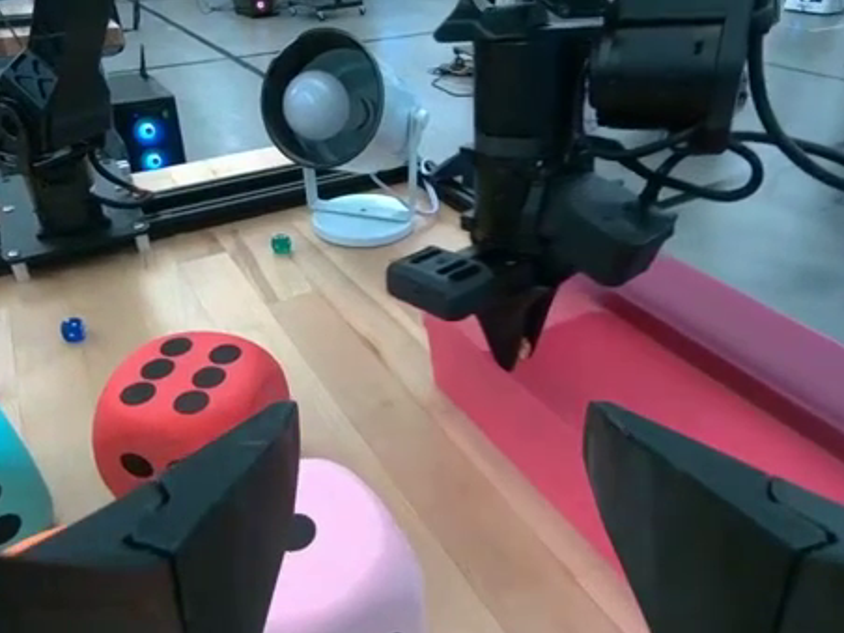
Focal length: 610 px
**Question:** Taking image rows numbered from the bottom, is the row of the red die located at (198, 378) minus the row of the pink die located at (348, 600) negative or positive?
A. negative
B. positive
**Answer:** B

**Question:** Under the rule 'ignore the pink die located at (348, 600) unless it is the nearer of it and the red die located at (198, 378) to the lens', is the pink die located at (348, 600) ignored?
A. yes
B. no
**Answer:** B

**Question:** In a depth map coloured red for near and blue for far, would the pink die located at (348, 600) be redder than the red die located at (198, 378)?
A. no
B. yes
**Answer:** B

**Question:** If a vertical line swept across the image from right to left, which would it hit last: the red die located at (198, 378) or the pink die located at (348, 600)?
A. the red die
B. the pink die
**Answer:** A

